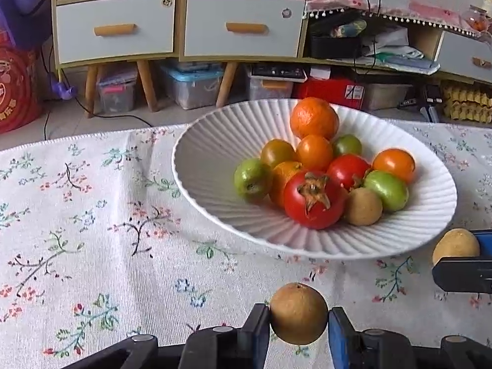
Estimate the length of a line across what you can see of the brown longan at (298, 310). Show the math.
True span ≈ 2.5 cm
Edge pixels: (298, 282), (298, 345)
Apparent span = 345 − 282 = 63 px
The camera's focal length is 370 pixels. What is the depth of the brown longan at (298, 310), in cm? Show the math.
Distance from the camera = focal length × true span / apparent span = 370 × 2.5 / 63 = 14.7 cm
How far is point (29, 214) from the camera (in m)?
0.231
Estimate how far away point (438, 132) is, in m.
0.439
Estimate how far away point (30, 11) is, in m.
0.726
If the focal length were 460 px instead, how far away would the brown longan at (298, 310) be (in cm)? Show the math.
Distance from the camera = focal length × true span / apparent span = 460 × 2.5 / 63 = 18.3 cm
